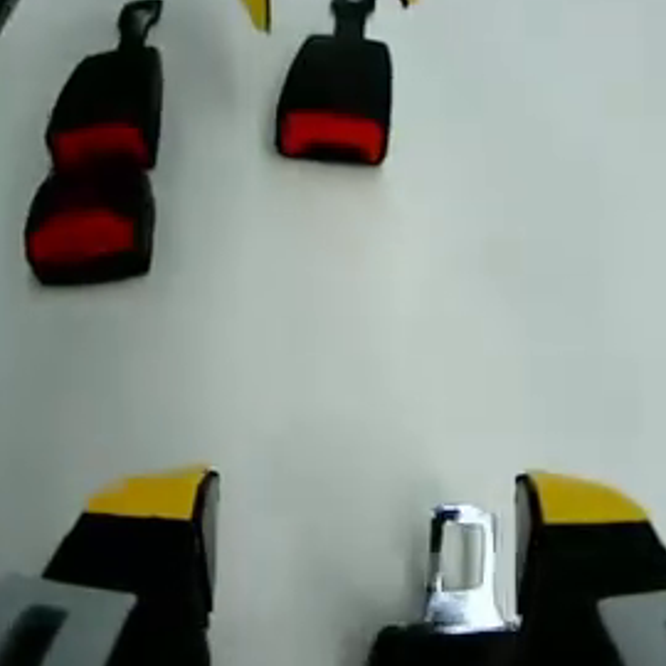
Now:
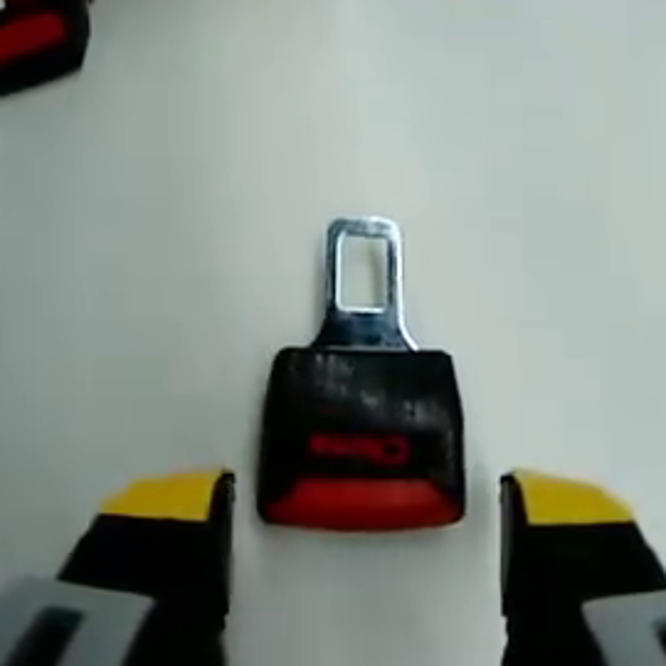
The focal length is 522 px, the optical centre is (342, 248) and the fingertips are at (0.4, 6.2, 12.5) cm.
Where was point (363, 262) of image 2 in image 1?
[458, 544]
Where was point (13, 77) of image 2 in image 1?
[70, 276]
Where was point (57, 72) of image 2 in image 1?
[121, 275]
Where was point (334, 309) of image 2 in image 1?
[433, 592]
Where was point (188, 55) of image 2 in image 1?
[264, 262]
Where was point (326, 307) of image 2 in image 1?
[426, 585]
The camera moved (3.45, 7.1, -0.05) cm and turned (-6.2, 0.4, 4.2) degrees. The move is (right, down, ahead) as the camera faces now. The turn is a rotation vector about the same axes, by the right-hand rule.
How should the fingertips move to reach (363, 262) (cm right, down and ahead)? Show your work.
Match in image 1: (458, 544)
Lens distortion: too large to triangulate
Estimated depth ≈ 16.5 cm
Right of the camera = (x − centre x) × depth / focal length = (363 − 342) × 16.5 / 522 = 0.7 cm
Down from the camera = (y − centre y) × depth / focal length = (262 − 248) × 16.5 / 522 = 0.4 cm
From the fingertips = (right, down, depth) − fingertips = (0.7, 0.4, 16.5) − (0.4, 6.2, 12.5) = (0.3, -5.8, 4.0) cm
If I closed now, would that point be between the fingertips? no
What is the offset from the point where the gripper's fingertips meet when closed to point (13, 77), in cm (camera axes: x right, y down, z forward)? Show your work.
Match in image 1: (70, 276)
Lens distortion: too large to triangulate
Estimated depth ≈ 18.2 cm
Right of the camera ≈ -14.0 cm
Down from the camera ≈ -7.3 cm
From the fingertips = (right, down, depth) − fingertips = (-14.0, -7.3, 18.2) − (0.4, 6.2, 12.5) = (-14.4, -13.5, 5.7) cm
If I closed now, would that point be between the fingertips? no
